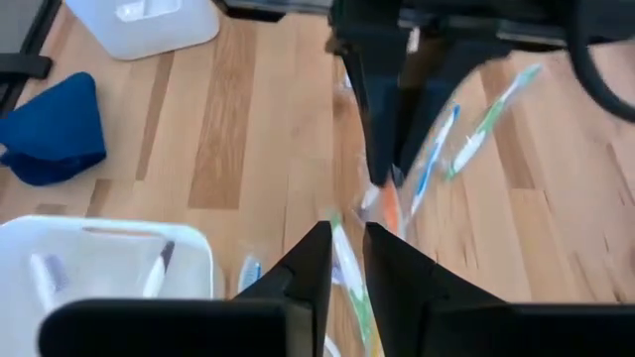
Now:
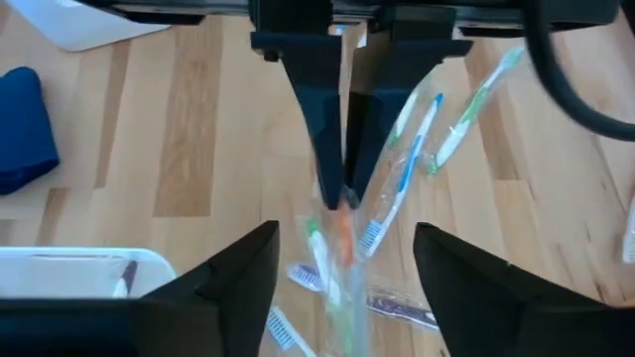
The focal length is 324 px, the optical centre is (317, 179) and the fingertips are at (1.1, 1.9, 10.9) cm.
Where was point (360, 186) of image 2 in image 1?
[405, 168]
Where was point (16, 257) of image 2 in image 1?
[68, 229]
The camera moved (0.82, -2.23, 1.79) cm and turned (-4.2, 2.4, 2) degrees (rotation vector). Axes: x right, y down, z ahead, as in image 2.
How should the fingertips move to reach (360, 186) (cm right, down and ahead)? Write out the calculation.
Match in image 1: (405, 168)
Lens distortion: small
Without the rotation = (405, 168) rotated by (4.2, -2.4, -2) degrees = (390, 142)
Disparity in y = 142 − 186 = -44 px
Pixels from centre = 142 − 179 = -37 px
Depth = (focal length × move down − pixels from centre × move ahead) / disparity = (324 × (-2.23) − (-37) × 1.79) / (-44) = (-722.52 − (-66.23)) / (-44) = -656.29 / (-44) = 14.9 cm
Right of the camera = (x − centre x) × depth / focal length = (360 − 317) × 14.9 / 324 = 2.0 cm
Down from the camera = (y − centre y) × depth / focal length = (186 − 179) × 14.9 / 324 = 0.3 cm
Offset = (right, down, depth) − fingertips = (2.0, 0.3, 14.9) − (1.1, 1.9, 10.9) = (0.9, -1.6, 4.0) cm
Between the fingers? no
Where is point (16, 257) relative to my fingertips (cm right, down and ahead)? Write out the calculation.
Match in image 1: (68, 229)
Lens distortion: small
Without the rotation = (68, 229) rotated by (4.2, -2.4, -2) degrees = (50, 215)
Disparity in y = 215 − 257 = -42 px
Pixels from centre = 215 − 179 = 36 px
Depth = (focal length × move down − pixels from centre × move ahead) / disparity = (324 × (-2.23) − 36 × 1.79) / (-42) = (-722.52 − 64.44) / (-42) = -786.96 / (-42) = 18.7 cm
Right of the camera ≈ -17.6 cm
Down from the camera ≈ 4.6 cm
Offset = (right, down, depth) − fingertips = (-17.6, 4.6, 18.7) − (1.1, 1.9, 10.9) = (-18.7, 2.7, 7.8) cm
Between the fingers? no
